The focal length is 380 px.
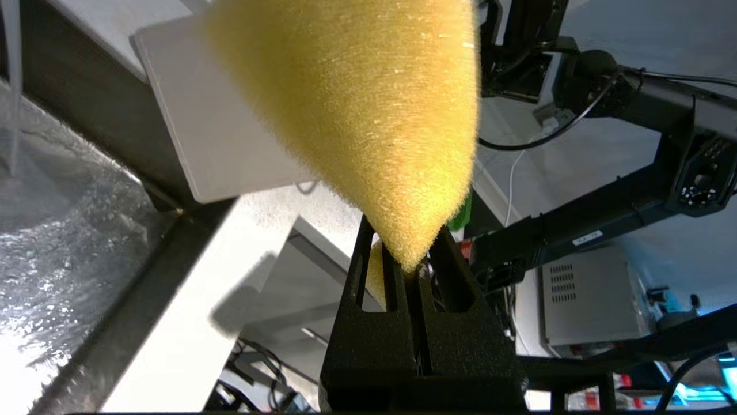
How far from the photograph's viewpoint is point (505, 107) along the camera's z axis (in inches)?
40.07

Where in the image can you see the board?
(213, 127)

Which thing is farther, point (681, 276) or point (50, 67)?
point (681, 276)

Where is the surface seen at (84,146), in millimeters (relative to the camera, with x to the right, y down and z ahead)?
(-470, -112, 618)

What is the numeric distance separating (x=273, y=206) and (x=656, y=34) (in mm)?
901

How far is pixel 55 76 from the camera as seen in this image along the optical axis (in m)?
0.546

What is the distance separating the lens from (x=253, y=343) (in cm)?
118.0

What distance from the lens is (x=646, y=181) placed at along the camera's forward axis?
20.05 inches

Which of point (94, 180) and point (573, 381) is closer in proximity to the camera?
point (573, 381)

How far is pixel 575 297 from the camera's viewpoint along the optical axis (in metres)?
1.241

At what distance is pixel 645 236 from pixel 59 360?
151.6 centimetres

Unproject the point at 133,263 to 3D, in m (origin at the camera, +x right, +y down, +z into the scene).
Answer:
(-0.388, 0.084, 0.620)

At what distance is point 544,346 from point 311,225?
3.153 feet

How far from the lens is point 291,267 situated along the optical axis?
81.5 centimetres

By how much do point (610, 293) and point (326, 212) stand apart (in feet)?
3.310

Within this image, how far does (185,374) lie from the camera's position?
44.0cm

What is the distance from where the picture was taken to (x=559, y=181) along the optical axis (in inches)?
45.43

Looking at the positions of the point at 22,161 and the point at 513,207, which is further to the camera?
the point at 513,207
